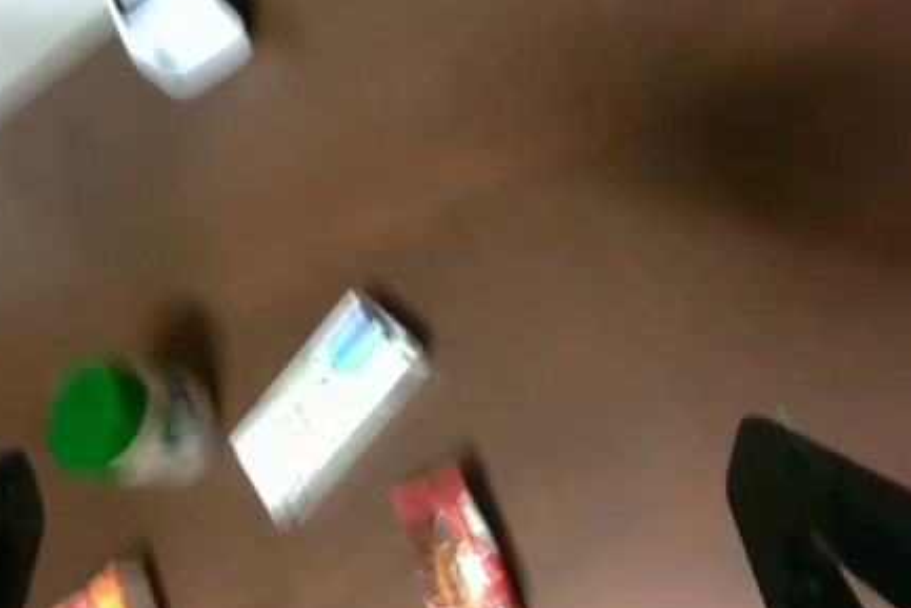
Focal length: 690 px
If you extend the line from the red snack bar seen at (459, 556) through the bottle seen at (131, 411) beyond the bottle seen at (131, 411), does it keep heading right or left horizontally?
left
If I widen the canvas only on the side opposite where the red snack bar lies relative to the gripper, do I extend the right or left edge?
left
Is the bottle seen at (131, 411) closer to the image's left edge than to its right edge?
yes
